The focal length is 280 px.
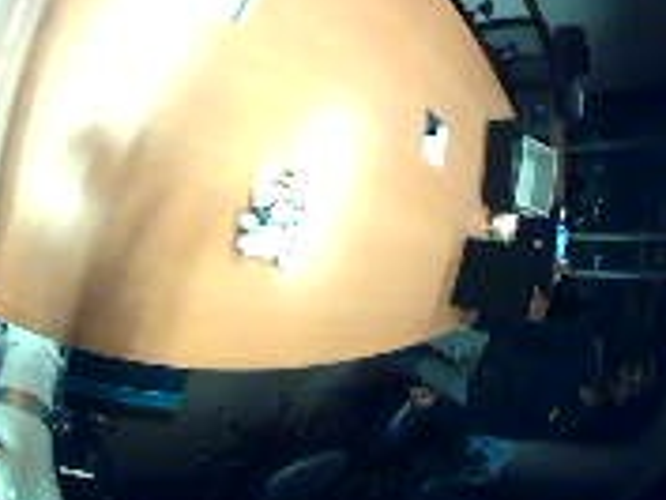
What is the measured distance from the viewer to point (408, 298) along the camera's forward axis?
36.95 inches

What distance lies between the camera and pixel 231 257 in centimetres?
49.3

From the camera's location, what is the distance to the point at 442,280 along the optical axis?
108.4 centimetres

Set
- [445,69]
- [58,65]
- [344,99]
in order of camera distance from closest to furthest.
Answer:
[58,65] → [344,99] → [445,69]

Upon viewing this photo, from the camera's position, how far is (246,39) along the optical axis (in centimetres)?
38.2

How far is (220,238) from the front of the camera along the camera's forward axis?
469 mm

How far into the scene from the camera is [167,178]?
0.38m

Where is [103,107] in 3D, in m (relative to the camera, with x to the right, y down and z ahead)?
(-0.331, -0.174, 0.279)

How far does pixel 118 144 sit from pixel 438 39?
1.07 metres

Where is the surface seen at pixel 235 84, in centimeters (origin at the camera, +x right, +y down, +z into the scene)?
(-16.7, -27.5, 39.9)

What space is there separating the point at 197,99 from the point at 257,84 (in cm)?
12.1

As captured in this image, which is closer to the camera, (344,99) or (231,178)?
(231,178)

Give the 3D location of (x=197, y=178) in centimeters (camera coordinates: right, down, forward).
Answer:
(-21.8, -10.3, 41.0)

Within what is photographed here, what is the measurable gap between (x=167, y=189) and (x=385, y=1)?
2.581 ft

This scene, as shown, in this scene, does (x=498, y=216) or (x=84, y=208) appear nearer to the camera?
(x=84, y=208)

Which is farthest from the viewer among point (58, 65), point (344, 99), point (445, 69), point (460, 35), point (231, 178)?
point (460, 35)

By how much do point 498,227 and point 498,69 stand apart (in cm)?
195.4

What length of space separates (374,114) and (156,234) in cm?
56.4

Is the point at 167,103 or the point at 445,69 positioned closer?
the point at 167,103

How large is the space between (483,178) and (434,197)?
49.7cm

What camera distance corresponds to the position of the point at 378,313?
839 mm

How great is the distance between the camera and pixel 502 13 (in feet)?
6.66

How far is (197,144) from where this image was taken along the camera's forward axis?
392 millimetres
